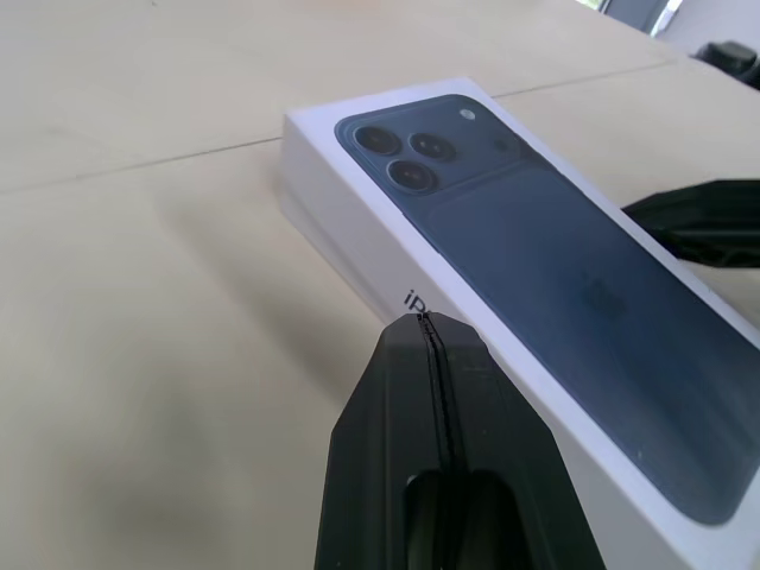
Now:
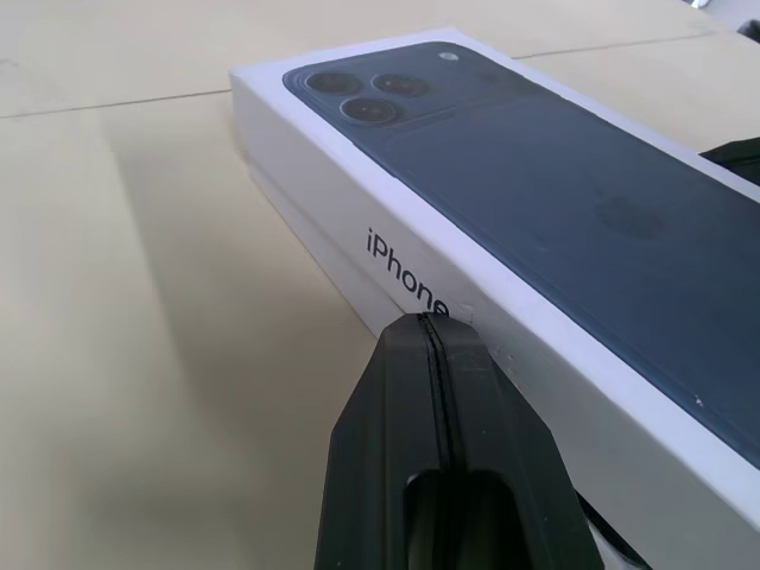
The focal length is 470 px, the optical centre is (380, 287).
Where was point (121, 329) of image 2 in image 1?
[199, 359]
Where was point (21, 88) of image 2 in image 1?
[81, 155]
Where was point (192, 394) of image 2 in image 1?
[268, 410]
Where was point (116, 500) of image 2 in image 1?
[219, 501]
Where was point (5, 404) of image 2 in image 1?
[114, 427]
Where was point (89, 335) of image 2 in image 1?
[173, 365]
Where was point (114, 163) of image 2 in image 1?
[169, 215]
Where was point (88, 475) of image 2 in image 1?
[192, 482]
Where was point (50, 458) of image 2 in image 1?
[159, 470]
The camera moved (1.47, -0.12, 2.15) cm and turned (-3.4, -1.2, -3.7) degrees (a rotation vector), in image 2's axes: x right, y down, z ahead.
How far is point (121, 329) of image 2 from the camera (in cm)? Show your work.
Match in image 1: (199, 359)
Lens distortion: small
With the camera's turn undone = (199, 359) rotated by (3.4, 1.2, 3.7) degrees = (208, 319)
Parallax in x = 208 - 121 = 87 px
Pixels from centre = 208 - 380 = -172 px
Depth = (focal length * move right - pixels from centre * move ahead) / parallax = (470 * 1.47 - (-172) * 2.15) / 87 = (690.9 - (-369.8)) / 87 = 1060.7 / 87 = 12.2 cm
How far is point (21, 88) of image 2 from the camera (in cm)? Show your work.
Match in image 1: (81, 155)
Lens distortion: small
With the camera's turn undone = (81, 155) rotated by (3.4, 1.2, 3.7) degrees = (99, 107)
Parallax in x = 99 - 21 = 78 px
Pixels from centre = 99 - 380 = -281 px
Depth = (focal length * move right - pixels from centre * move ahead) / parallax = (470 * 1.47 - (-281) * 2.15) / 78 = (690.9 - (-604.15)) / 78 = 1295.05 / 78 = 16.6 cm
